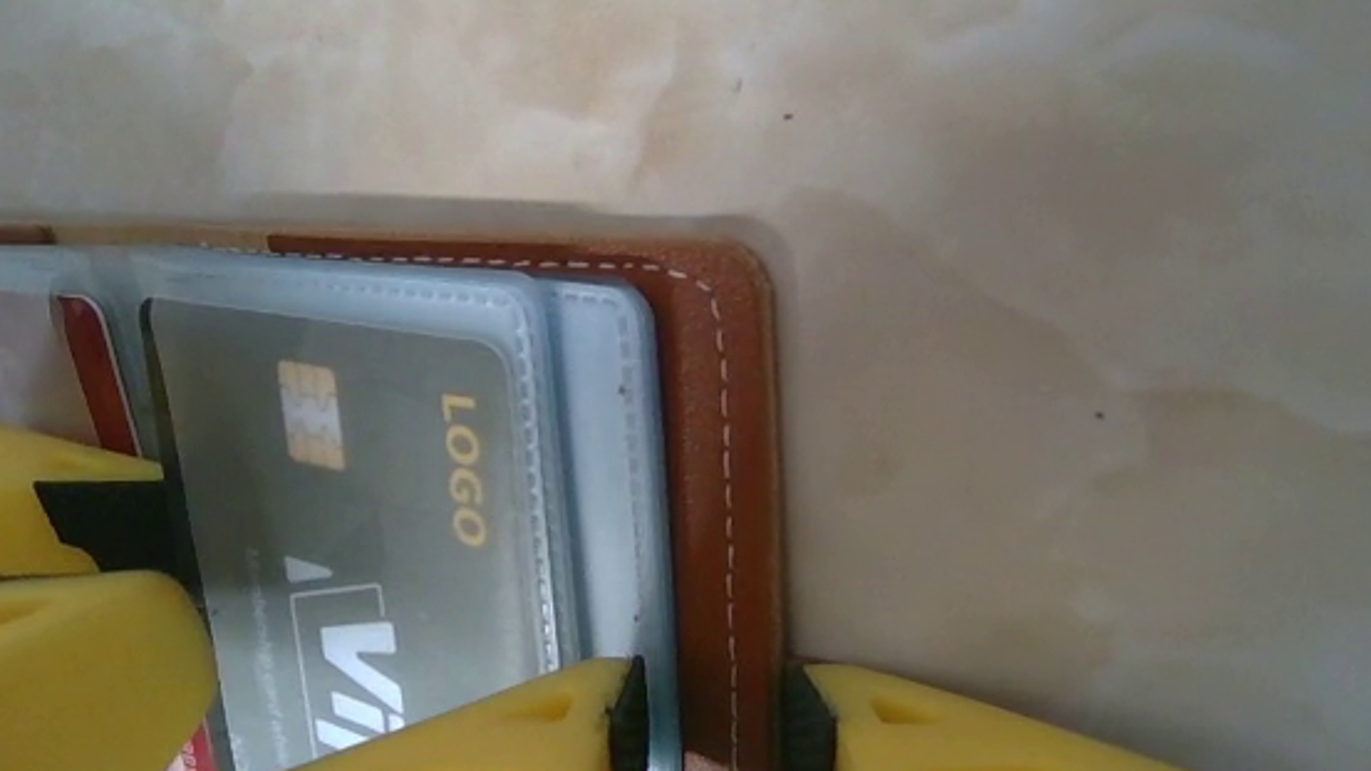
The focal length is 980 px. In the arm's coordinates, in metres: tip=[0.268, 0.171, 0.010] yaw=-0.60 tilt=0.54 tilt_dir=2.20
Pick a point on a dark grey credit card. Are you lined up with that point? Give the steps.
Dark grey credit card: at (350, 482)
Spot straight below the gripper: (728, 706)
Offset right in the image ≈ -0.042 m
Offset up in the image ≈ 0.016 m
Image right, in the arm's axes = (cos(yaw), sin(yaw)) = (cos(-0.60), sin(-0.60)) = (0.825, -0.565)
Image up, in the arm's axes = (-sin(yaw), cos(yaw)) = (0.565, 0.825)
Move = offset right × image right + offset up × image up = -0.042 × (0.825, -0.565) + 0.016 × (0.565, 0.825) = (-0.026, 0.037) m
New position = tip + move = (0.268, 0.171) + (-0.026, 0.037) = (0.242, 0.208) m
Length of the move = √((-0.026)² + 0.037²) = 0.045 m
Lined up (within 0.02 m)? 0.045 ≥ 0.02, so no
